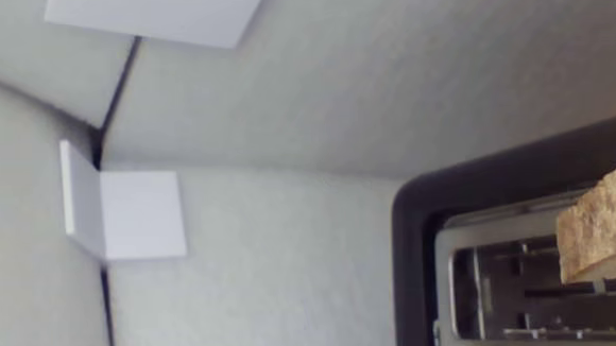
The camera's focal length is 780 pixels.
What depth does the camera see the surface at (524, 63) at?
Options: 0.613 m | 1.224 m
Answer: 0.613 m
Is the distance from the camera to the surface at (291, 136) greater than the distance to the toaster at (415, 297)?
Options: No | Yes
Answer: Yes
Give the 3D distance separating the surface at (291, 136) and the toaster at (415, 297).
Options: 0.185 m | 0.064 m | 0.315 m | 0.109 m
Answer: 0.185 m
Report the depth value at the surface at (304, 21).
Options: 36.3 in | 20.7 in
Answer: 20.7 in
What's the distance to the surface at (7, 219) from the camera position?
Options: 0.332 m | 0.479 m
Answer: 0.479 m
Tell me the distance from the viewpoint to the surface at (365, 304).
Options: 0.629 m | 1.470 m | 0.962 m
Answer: 0.629 m
